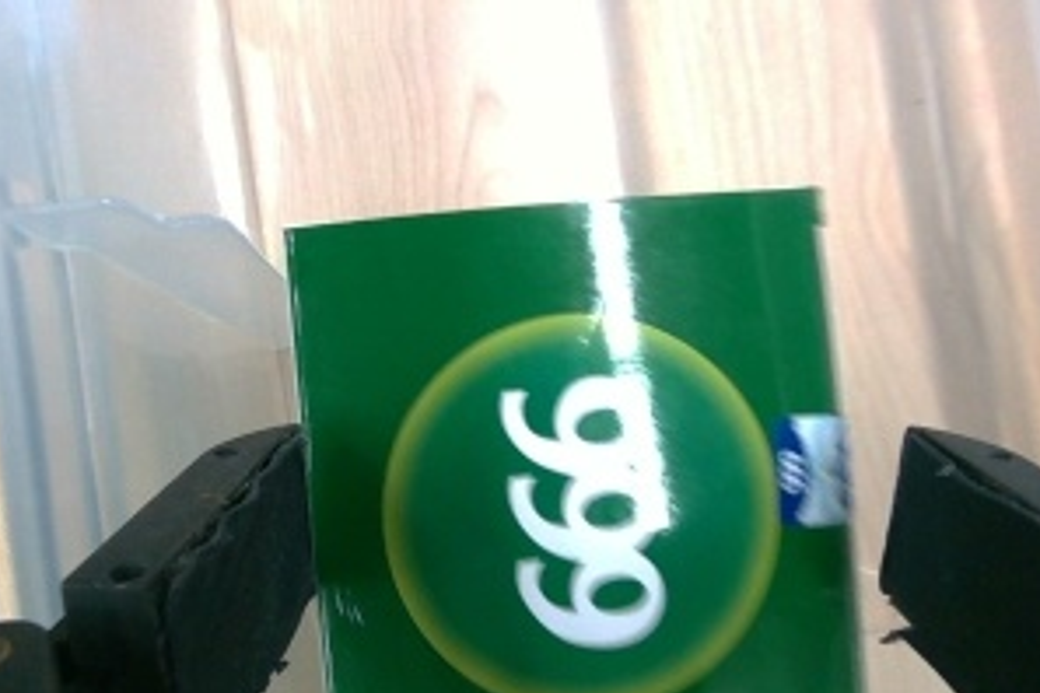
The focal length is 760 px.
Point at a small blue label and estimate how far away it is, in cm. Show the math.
Position in the image: (814, 481)
Edges: (812, 414), (812, 526)
Apparent size = 526 - 414 = 112 px
True size ≈ 1.6 cm
Depth = focal length * true size / apparent size = 760 * 1.6 / 112 = 10.9 cm
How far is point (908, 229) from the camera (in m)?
0.20
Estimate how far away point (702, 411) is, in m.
0.11
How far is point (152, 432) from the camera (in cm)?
18.0
